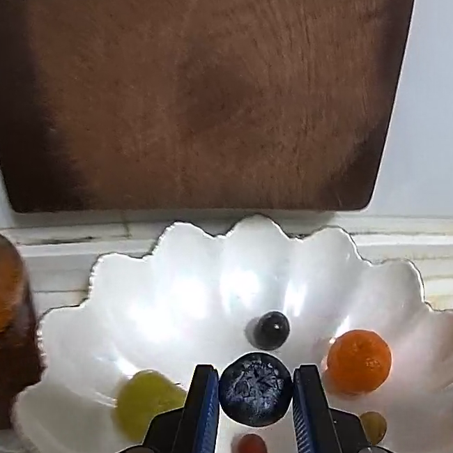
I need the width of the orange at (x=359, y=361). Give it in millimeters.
46mm or so.
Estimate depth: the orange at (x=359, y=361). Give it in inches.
Around 10.9in.
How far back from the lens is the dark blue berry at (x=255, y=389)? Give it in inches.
I'd estimate 4.6in.
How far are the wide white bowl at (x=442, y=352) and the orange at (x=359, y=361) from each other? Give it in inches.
Straight line: 2.4in.
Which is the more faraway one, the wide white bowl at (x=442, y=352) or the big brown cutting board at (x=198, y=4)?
The wide white bowl is the more distant one.
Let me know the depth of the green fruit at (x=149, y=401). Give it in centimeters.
It's roughly 23.3cm from the lens.
